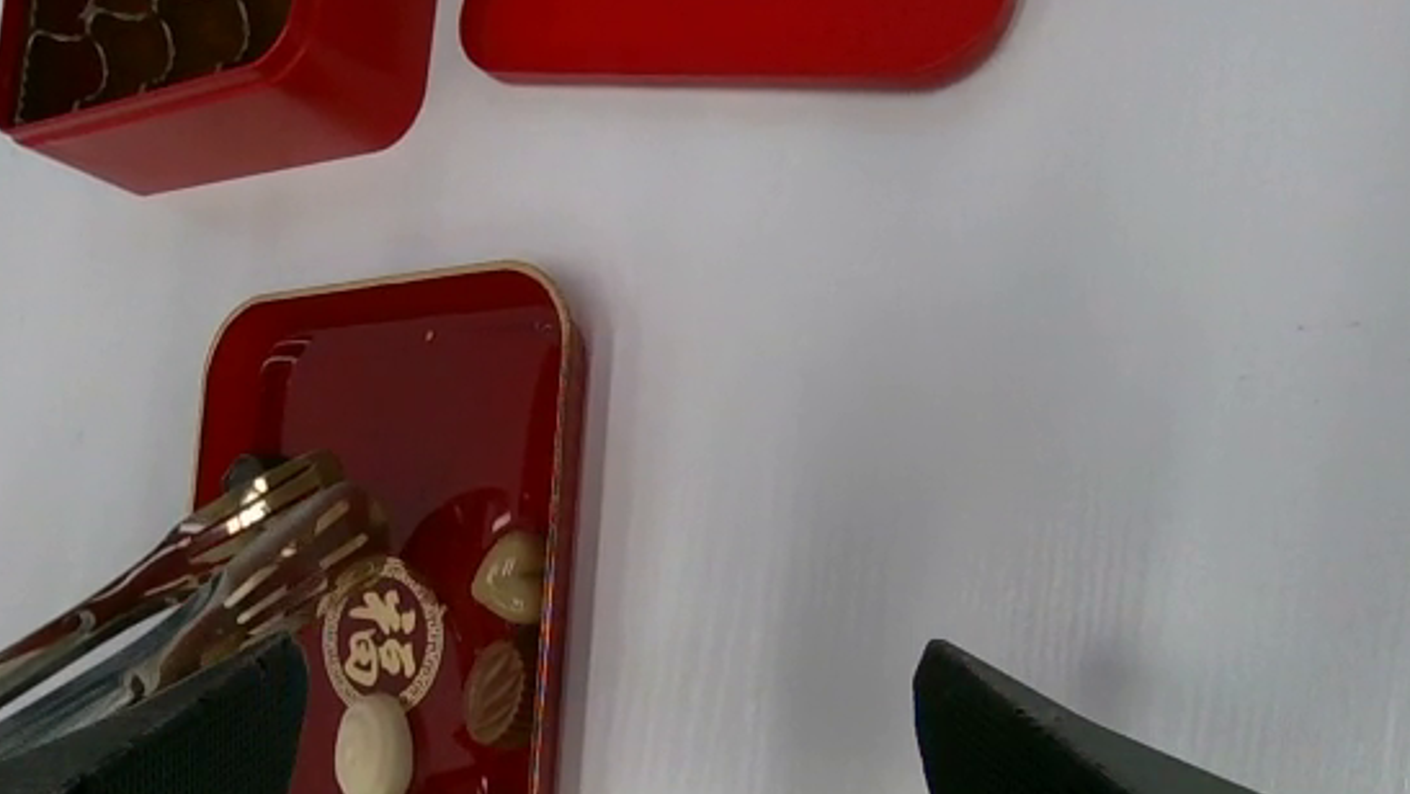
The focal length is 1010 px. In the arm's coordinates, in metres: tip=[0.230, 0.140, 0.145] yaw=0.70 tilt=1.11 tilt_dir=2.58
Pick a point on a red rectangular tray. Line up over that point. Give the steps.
Red rectangular tray: at (338, 88)
Spot straight below the gripper: (882, 676)
Offset right in the image ≈ -0.166 m
Offset up in the image ≈ 0.196 m
Image right, in the arm's axes = (cos(yaw), sin(yaw)) = (cos(0.70), sin(0.70)) = (0.765, 0.644)
Image up, in the arm's axes = (-sin(yaw), cos(yaw)) = (-0.644, 0.765)
Move = offset right · image right + offset up · image up = -0.166 · (0.765, 0.644) + 0.196 · (-0.644, 0.765) = (-0.253, 0.043) m
New position = tip + move = (0.230, 0.140) + (-0.253, 0.043) = (-0.023, 0.183) m
Length of the move = √((-0.253)² + 0.043²) = 0.257 m
Lined up before the move (within 0.02 m)? 0.257 ≥ 0.02, so no
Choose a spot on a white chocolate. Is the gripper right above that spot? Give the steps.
White chocolate: at (372, 741)
Spot straight below the gripper: (882, 676)
Offset right in the image ≈ -0.166 m
Offset up in the image ≈ -0.021 m
Image right, in the arm's axes = (cos(yaw), sin(yaw)) = (cos(0.70), sin(0.70)) = (0.765, 0.644)
Image up, in the arm's axes = (-sin(yaw), cos(yaw)) = (-0.644, 0.765)
Move = offset right · image right + offset up · image up = -0.166 · (0.765, 0.644) + (-0.021) · (-0.644, 0.765) = (-0.113, -0.123) m
New position = tip + move = (0.230, 0.140) + (-0.113, -0.123) = (0.117, 0.017) m
Length of the move = √((-0.113)² + (-0.123)²) = 0.167 m
Lined up (within 0.02 m)? 0.167 ≥ 0.02, so no
